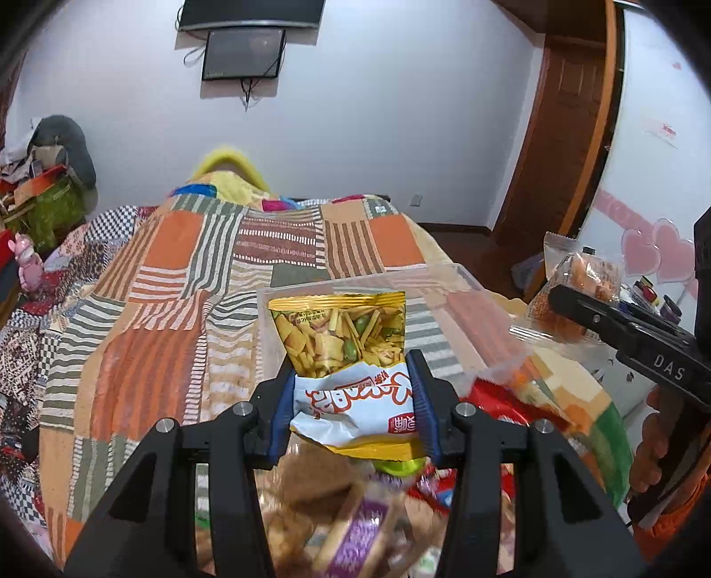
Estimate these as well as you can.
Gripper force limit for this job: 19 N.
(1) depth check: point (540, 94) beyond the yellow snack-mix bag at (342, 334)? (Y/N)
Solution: Y
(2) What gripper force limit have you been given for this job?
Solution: My gripper force limit for this job is 19 N.
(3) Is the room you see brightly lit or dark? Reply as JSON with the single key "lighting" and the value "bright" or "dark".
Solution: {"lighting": "bright"}
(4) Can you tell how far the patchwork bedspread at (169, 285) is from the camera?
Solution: about 44.8 centimetres
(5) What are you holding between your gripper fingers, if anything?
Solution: A yellow and white snack bag
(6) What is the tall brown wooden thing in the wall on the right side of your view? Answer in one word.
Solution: Door
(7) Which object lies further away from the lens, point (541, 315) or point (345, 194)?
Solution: point (345, 194)
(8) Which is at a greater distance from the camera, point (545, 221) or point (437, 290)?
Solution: point (545, 221)
